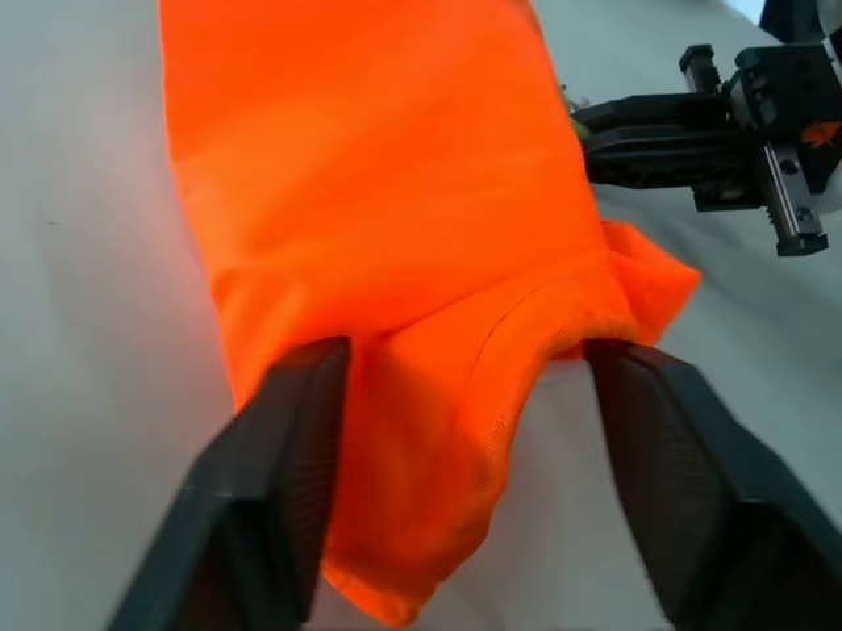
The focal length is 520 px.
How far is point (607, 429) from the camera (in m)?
0.091
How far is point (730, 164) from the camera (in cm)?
20.1
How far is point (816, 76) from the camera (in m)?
0.186
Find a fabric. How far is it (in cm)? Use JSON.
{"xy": [461, 266], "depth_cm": 10.6}
